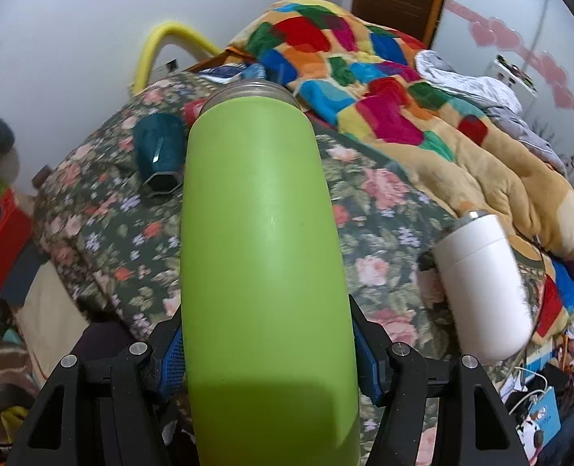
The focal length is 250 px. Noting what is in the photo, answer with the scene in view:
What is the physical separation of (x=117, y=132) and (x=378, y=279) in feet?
1.691

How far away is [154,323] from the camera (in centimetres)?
21.3

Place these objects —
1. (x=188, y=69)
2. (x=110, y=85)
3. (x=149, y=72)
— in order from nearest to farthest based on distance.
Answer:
(x=188, y=69) < (x=110, y=85) < (x=149, y=72)

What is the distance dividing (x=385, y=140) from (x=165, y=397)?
1.658ft

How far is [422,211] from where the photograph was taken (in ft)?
0.901

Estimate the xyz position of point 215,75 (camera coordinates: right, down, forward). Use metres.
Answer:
(-0.197, -0.460, 0.611)

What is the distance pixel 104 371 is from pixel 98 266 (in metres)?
0.240

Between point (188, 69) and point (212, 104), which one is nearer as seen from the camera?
point (212, 104)

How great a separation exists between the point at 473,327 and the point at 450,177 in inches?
13.59

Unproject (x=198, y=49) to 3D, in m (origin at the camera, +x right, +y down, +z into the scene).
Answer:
(-0.482, -1.066, 1.111)

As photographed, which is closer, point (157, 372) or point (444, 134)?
point (157, 372)

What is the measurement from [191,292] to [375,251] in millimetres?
214

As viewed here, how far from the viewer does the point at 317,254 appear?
0.080m

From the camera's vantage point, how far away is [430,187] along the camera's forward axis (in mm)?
422

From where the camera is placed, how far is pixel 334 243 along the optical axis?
0.289ft

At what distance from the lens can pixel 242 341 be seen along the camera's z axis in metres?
0.065

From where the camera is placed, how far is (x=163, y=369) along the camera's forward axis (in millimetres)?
66

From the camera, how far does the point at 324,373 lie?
0.065m

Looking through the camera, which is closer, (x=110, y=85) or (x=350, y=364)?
(x=350, y=364)

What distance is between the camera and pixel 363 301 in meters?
0.229

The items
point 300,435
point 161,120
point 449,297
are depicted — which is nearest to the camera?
point 300,435

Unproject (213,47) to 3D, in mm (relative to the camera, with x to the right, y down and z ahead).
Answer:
(-392, -1061, 1102)

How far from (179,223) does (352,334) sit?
236mm
